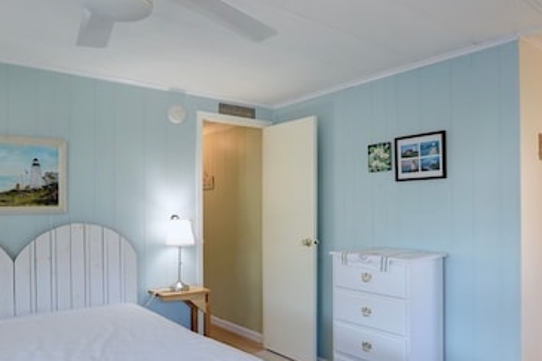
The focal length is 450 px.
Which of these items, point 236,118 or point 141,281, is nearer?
point 141,281

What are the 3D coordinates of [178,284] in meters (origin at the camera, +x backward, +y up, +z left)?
(-3.60, -0.85, 0.74)

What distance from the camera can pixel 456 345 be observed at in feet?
9.37

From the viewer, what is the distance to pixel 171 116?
3802mm

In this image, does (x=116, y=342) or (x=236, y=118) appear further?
(x=236, y=118)

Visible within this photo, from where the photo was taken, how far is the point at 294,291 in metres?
3.90

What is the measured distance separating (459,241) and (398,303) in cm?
60

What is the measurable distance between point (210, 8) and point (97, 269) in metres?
2.36

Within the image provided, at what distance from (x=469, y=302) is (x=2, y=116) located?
3312 mm

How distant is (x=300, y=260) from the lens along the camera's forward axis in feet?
12.7

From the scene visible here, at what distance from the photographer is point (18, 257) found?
9.90 feet

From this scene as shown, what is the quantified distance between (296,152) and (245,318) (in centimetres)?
200

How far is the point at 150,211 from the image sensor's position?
3.66 meters

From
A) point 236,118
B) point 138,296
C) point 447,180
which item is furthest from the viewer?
point 236,118

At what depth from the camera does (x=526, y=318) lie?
2.58m

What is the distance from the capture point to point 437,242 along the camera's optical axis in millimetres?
3008

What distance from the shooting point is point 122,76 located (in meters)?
3.51

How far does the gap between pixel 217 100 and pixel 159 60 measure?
101 cm

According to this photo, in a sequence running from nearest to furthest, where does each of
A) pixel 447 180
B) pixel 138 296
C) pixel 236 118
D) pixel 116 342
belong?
pixel 116 342
pixel 447 180
pixel 138 296
pixel 236 118

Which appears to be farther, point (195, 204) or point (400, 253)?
point (195, 204)

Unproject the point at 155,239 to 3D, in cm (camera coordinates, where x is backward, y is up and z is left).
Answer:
(-366, -49, 94)

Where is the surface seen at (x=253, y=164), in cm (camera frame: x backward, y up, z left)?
(-477, 16, 18)

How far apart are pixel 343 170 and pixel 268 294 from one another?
1421 millimetres
